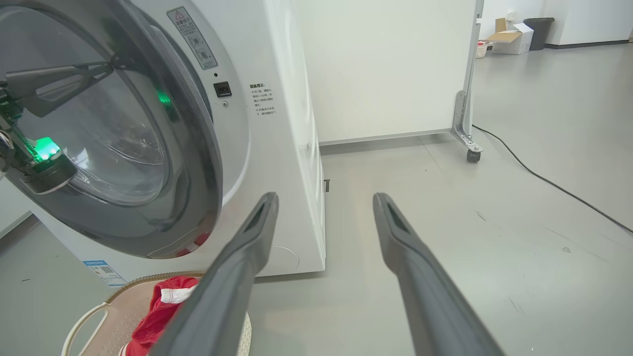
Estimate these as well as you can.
Q: whats closer to the camera the box at 512,41 or the white washing machine at 289,148
A: the white washing machine
Q: How far are the washing machine door at 198,163 and the white washing machine at 289,148 from each other? Use millimeters.
A: roughly 136mm
Q: Estimate how far from the lens the castor at 474,157 is. Use millimeters.
A: roughly 876mm
Q: How far is the spot at pixel 463,91 from where the picture was taken? Use millimeters.
A: roughly 893mm
Q: Distance of the spot at pixel 85,325 from the lens? Use millimeters.
A: roughly 552mm
Q: I'm wondering how far the box at 512,41 is from the castor at 474,157. Use millimeters.
A: roughly 2238mm
